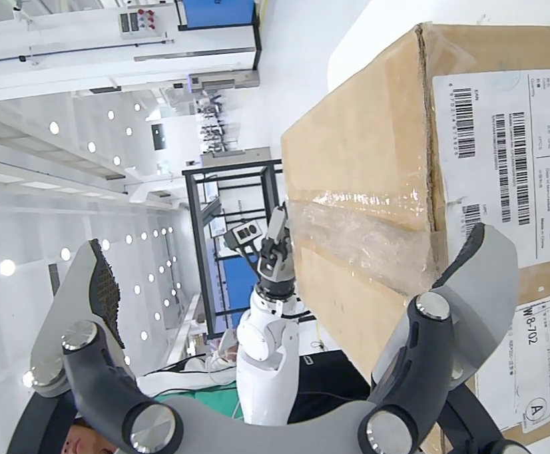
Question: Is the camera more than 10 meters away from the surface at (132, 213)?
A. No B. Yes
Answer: A

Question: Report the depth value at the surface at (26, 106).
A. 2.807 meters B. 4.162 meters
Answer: B

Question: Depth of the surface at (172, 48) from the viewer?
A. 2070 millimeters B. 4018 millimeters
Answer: B

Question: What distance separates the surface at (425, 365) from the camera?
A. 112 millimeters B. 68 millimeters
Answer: B

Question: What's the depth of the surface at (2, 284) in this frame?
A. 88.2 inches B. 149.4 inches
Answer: B

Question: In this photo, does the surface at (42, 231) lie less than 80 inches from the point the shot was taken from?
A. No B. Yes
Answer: A

